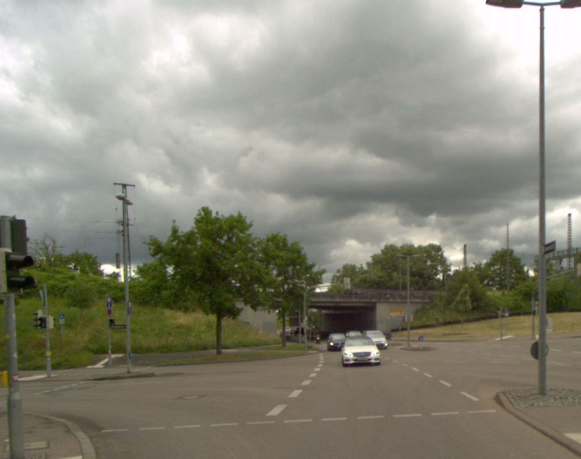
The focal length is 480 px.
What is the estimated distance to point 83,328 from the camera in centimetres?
4097

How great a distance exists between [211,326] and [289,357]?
16.6 m

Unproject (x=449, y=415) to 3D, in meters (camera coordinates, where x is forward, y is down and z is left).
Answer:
(7.86, 3.31, -2.89)

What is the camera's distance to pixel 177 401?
1412cm

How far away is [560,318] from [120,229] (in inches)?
2076

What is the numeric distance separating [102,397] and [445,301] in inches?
2274

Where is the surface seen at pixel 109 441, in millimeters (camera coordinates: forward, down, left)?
(8763, 3821, 3190)

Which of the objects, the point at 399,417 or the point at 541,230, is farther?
the point at 541,230

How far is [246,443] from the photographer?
7631mm

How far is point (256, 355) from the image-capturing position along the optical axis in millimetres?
34395

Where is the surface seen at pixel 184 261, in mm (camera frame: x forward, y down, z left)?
(33705, 2295, 6581)

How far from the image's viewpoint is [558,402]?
8.00 m

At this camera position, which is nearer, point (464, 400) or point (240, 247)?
point (464, 400)

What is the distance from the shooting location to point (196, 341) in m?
40.0

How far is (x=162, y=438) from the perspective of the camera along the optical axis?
8.71m

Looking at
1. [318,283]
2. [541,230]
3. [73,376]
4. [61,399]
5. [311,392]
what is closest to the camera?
[541,230]

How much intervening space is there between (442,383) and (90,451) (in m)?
8.90

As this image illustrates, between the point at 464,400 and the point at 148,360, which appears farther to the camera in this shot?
the point at 148,360

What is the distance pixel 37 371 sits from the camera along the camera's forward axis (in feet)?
94.4

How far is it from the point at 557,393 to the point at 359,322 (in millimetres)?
66095

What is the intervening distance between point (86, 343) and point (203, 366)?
444 inches

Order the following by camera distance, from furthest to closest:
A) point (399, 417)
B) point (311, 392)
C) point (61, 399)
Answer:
point (61, 399)
point (311, 392)
point (399, 417)

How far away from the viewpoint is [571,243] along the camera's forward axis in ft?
236
